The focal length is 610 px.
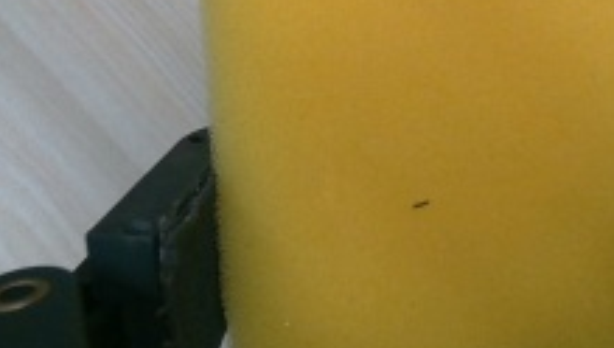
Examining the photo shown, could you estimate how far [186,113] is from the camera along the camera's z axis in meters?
0.233

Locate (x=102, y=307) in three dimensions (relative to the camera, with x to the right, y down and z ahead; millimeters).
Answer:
(-22, 14, 73)

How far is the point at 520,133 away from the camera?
7.7 centimetres

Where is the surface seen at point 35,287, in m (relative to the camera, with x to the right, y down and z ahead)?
(-0.028, 0.012, 0.071)

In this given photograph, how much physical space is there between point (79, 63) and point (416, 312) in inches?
7.60

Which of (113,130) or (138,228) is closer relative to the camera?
(138,228)

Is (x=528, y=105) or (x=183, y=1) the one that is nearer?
(x=528, y=105)

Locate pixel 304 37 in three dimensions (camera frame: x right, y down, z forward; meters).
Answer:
(0.000, -0.018, 0.081)

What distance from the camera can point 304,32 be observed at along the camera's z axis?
0.265 feet

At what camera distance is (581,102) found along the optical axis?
7.6 centimetres

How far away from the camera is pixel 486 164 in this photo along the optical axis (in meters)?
0.078

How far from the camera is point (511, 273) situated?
0.078m

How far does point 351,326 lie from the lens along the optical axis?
0.266 feet

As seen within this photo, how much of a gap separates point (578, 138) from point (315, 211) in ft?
0.118

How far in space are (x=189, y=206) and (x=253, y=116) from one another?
0.046 ft

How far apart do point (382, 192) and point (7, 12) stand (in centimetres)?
20.9

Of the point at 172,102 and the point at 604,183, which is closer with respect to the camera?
the point at 604,183

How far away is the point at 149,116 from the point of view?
23.3 centimetres

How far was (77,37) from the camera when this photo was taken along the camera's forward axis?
23.8 cm

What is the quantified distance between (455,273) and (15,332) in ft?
0.160

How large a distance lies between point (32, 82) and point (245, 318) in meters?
0.184
